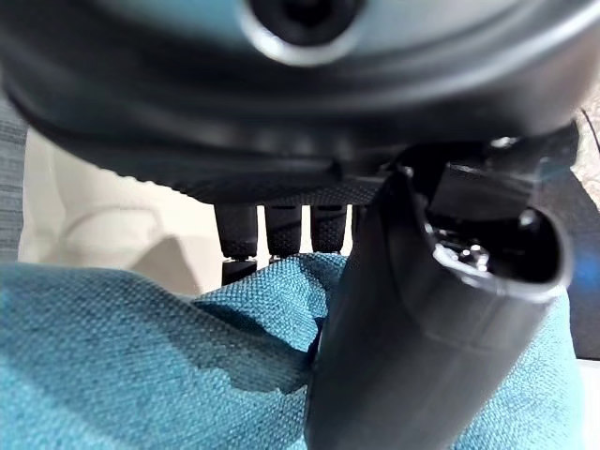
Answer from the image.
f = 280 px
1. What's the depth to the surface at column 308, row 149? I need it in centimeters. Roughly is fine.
Depth: 6 cm.
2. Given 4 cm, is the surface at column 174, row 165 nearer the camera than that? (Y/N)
N
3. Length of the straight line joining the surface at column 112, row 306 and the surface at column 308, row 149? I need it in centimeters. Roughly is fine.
It comes to 7 cm.
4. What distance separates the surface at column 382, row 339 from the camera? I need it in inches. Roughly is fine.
Approximately 3 in.
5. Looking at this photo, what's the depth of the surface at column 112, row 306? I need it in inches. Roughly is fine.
It's roughly 3 in from the lens.
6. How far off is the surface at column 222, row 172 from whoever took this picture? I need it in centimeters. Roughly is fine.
6 cm or so.
